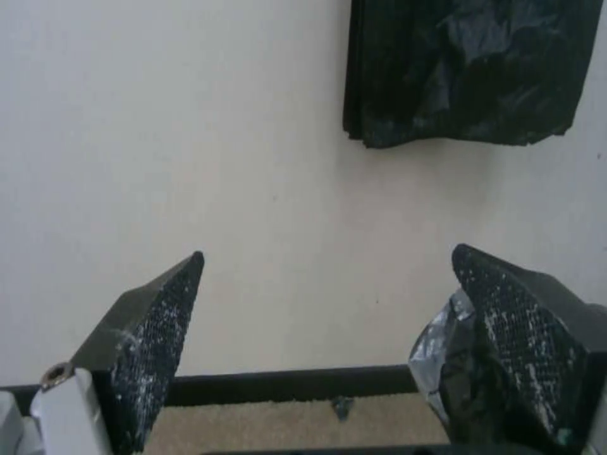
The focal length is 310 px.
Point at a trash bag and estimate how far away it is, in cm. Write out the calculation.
Location: (471, 70)
Opposite edges: (346, 74), (585, 74)
Apparent span = 585 - 346 = 239 px
Actual span ~ 29.5 cm
Distance from the camera = focal length * actual span / apparent span = 310 * 29.5 / 239 = 38.3 cm
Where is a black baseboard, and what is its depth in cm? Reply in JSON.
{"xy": [306, 384], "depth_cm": 63.2}
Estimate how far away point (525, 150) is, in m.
0.49
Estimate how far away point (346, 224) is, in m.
0.53
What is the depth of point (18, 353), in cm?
56.7
